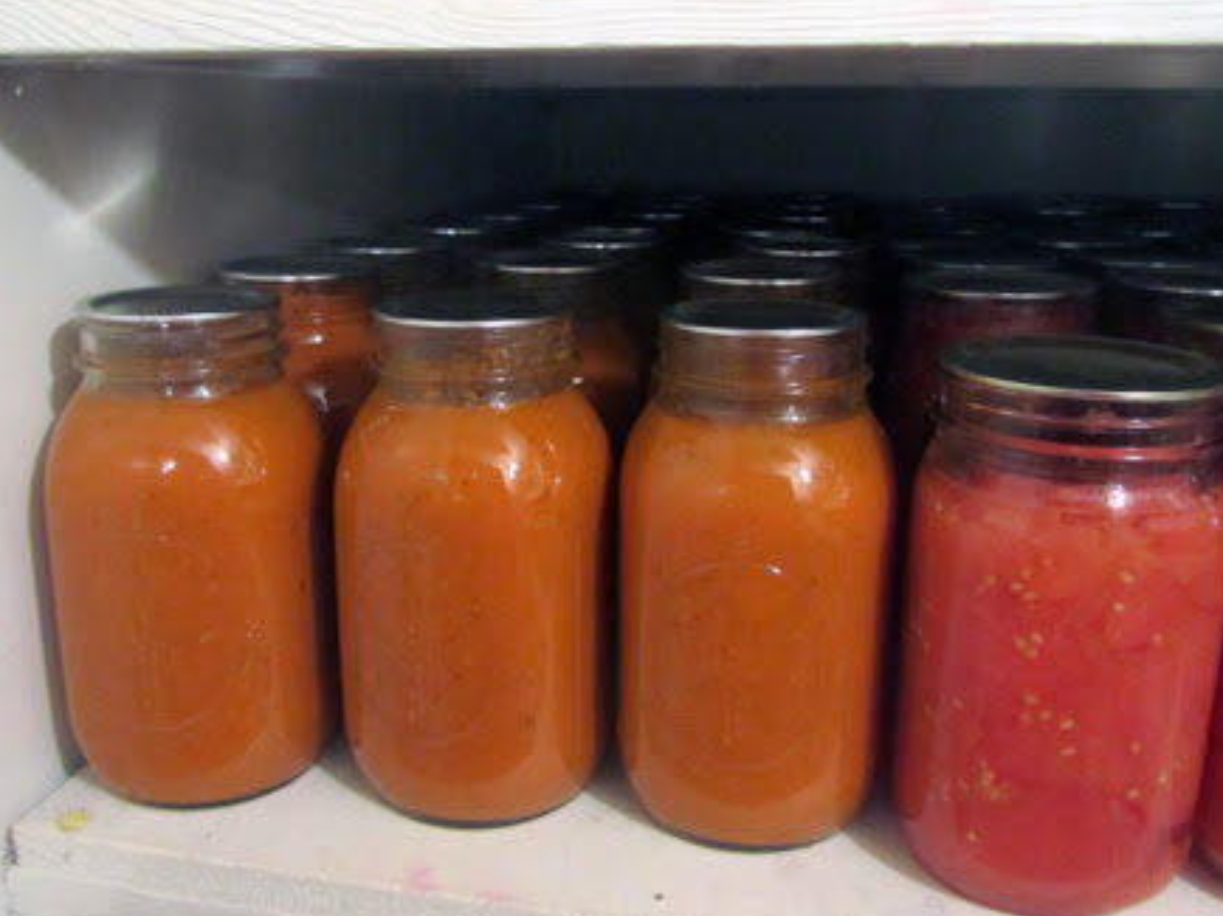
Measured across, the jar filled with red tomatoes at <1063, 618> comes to 3.7in.
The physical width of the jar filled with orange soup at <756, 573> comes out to 3.3in.
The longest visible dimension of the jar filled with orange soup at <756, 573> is 6.7in.
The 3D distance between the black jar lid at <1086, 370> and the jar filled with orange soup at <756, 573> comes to 4.6in.
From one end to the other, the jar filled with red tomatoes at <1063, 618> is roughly 6.7in.
